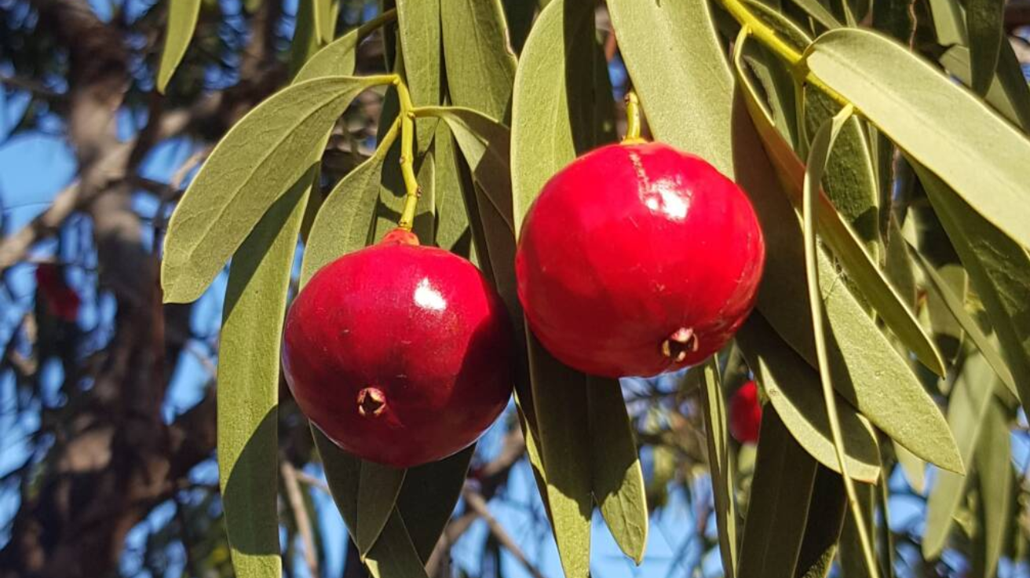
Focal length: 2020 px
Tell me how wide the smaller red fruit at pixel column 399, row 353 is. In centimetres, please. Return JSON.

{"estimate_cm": 2.4}

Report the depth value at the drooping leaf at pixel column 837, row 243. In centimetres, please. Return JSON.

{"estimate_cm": 20.5}

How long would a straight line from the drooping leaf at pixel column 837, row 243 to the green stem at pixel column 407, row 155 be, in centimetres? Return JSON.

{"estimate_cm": 5.0}

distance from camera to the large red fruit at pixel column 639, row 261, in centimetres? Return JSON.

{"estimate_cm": 19.2}

